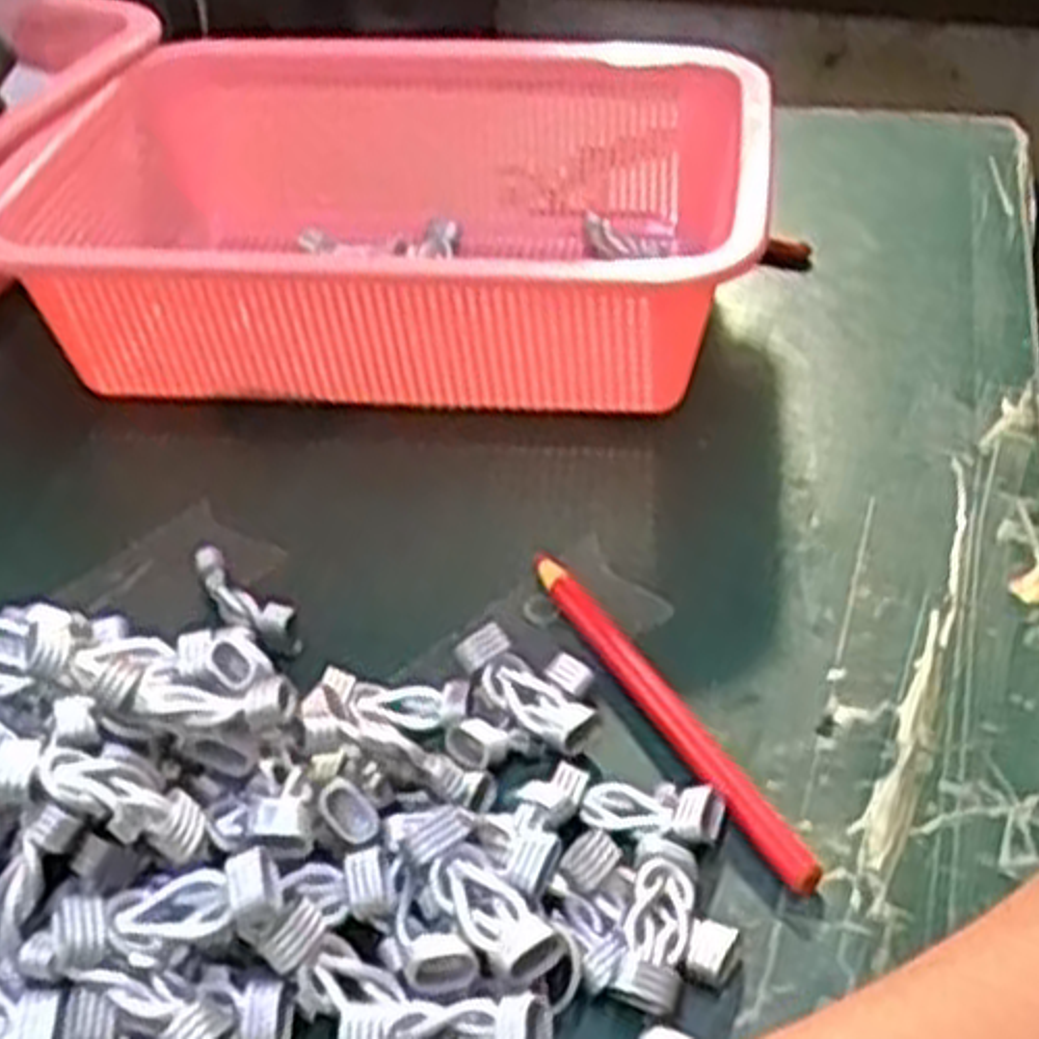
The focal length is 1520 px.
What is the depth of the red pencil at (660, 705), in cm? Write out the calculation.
Edge pixels: (537, 556), (816, 890)
True span across the view ≈ 11.8 cm
Span in pixels = √((816 − 537)² + (890 − 556)²) = 435 px
Depth = focal length × true span / span in pixels = 1520 × 11.8 / 435 = 41.2 cm
